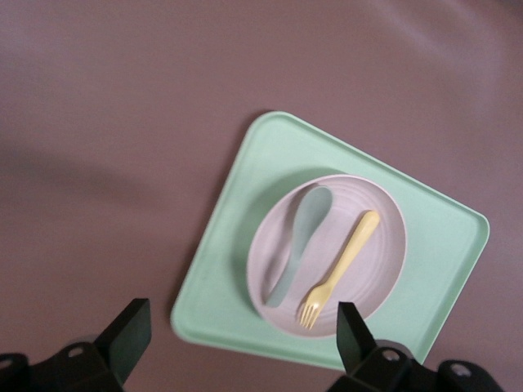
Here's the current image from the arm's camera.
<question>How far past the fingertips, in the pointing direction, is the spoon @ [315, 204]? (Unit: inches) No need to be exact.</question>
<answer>Approx. 7 inches.</answer>
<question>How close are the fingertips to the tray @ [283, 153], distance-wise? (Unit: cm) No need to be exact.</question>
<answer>20 centimetres.</answer>
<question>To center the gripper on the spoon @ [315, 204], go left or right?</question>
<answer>I'd say right.</answer>
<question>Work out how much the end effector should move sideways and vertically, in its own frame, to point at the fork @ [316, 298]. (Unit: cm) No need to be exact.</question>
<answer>It's 7 centimetres right and 7 centimetres down in the gripper's frame.</answer>
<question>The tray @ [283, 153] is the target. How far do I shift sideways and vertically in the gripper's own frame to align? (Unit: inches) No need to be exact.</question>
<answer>To center the tray @ [283, 153] on the tool axis, the gripper moves 1 inch right and 4 inches up.</answer>
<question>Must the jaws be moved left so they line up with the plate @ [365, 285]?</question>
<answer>no</answer>
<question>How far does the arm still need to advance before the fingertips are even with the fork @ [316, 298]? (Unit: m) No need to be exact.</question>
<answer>0.20 metres along the approach axis.</answer>
